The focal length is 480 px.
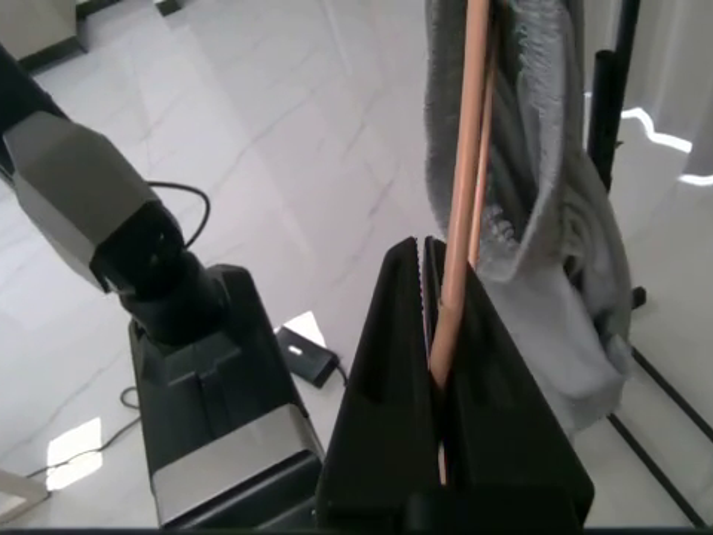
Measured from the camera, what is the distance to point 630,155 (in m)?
1.499

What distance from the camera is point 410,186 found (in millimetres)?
1677

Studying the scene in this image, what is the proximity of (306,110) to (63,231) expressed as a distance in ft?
6.080

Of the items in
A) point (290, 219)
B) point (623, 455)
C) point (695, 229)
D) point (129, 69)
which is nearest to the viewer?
point (623, 455)

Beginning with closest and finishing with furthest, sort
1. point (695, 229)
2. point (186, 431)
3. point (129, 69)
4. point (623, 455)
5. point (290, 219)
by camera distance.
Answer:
point (186, 431), point (623, 455), point (695, 229), point (290, 219), point (129, 69)

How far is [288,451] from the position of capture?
42.9 centimetres

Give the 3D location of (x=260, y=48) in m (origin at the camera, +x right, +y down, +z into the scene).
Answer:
(-0.515, -1.188, 2.615)

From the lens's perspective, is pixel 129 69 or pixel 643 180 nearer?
pixel 643 180

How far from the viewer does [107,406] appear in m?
1.443

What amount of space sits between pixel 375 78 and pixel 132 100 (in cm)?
134.7

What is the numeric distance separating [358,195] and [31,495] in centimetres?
128.4

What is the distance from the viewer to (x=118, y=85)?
2.746 m

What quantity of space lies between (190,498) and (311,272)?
113.6 centimetres

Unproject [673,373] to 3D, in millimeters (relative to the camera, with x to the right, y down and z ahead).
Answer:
(743, 249, 1073)

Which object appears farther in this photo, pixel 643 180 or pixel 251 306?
pixel 643 180

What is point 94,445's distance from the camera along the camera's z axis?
1.373 m

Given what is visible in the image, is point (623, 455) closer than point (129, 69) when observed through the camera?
Yes

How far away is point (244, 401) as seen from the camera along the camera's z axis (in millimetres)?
472

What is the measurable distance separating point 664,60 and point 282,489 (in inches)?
61.33

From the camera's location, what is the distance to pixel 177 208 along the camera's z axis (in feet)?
6.277

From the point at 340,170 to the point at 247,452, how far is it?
4.860ft

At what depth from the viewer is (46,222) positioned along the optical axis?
0.394 metres

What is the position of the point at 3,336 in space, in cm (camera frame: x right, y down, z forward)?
(-124.7, 24.5, 174.4)
